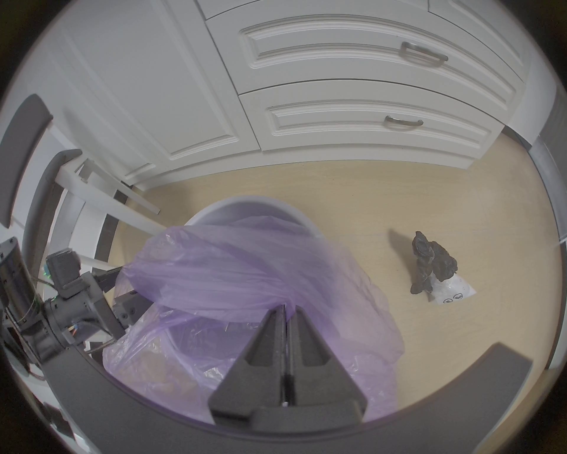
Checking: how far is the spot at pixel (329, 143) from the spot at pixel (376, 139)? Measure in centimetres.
13.5 cm

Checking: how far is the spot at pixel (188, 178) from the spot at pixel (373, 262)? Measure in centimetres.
74.8 cm

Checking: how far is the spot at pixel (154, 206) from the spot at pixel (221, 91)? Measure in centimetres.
55.7 cm

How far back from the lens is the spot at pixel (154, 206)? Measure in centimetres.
55.1 cm

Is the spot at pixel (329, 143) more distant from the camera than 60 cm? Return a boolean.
false

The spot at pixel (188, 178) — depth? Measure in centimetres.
58.8 cm

